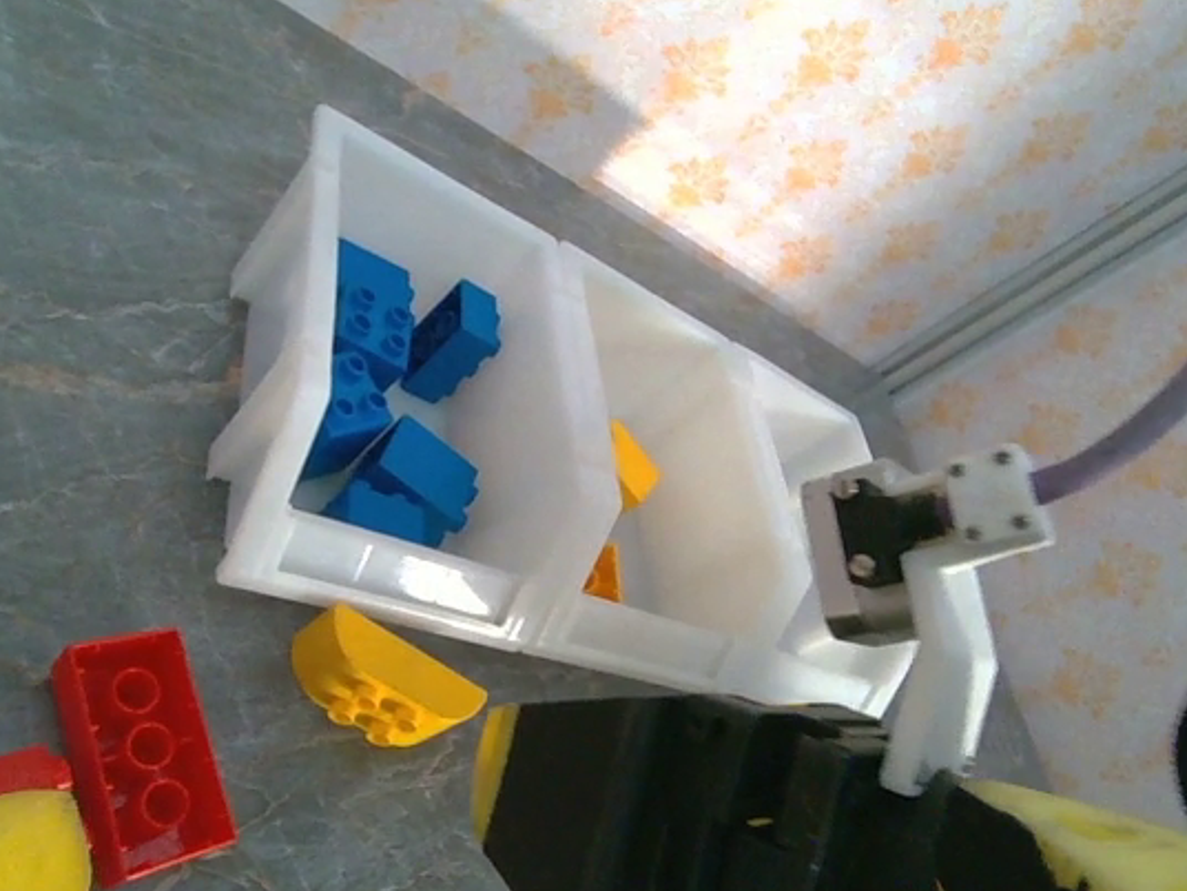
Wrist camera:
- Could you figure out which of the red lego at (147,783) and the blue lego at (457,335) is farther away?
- the blue lego
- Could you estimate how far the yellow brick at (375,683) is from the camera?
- approx. 281 millimeters
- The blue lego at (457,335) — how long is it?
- approx. 56 millimeters
